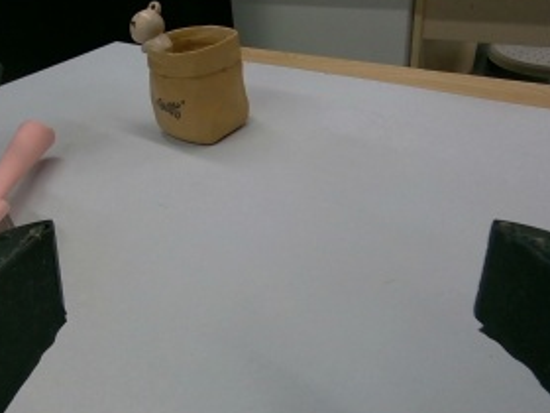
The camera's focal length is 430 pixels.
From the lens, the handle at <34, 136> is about 34.7cm away.
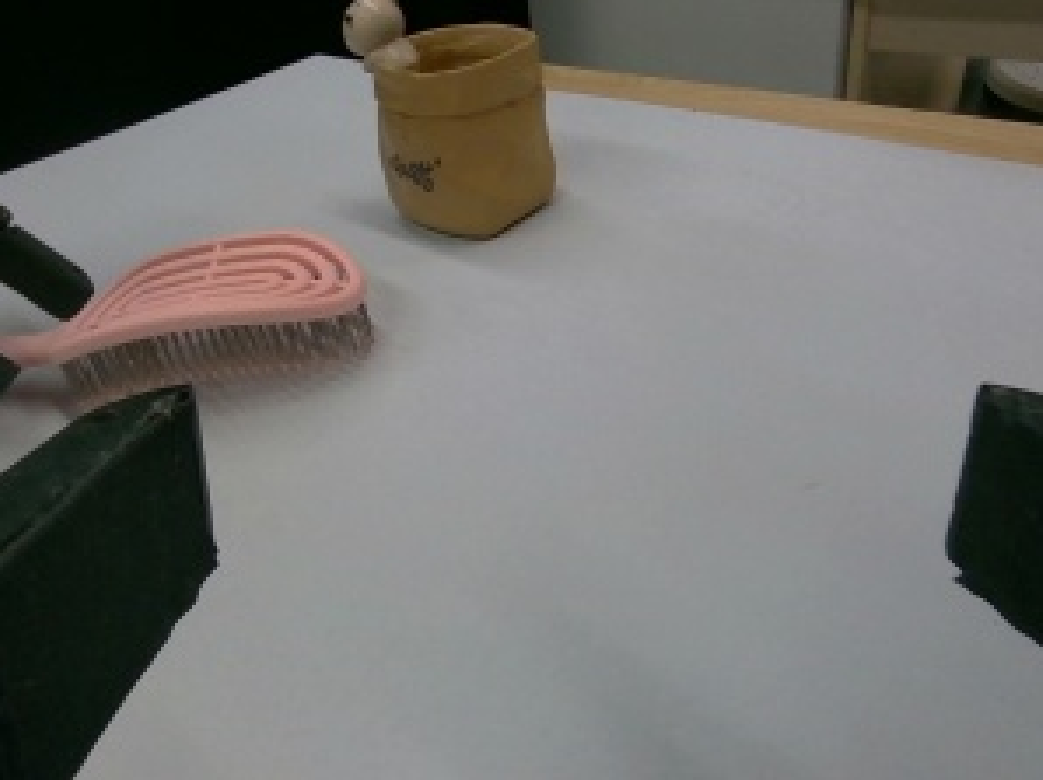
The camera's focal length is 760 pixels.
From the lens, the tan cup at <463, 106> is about 31.0cm away.
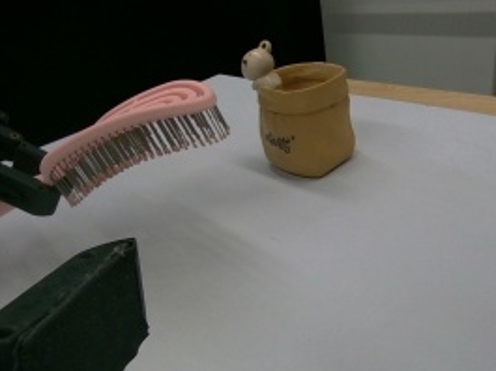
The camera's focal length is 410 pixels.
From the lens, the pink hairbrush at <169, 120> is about 22.9cm away.
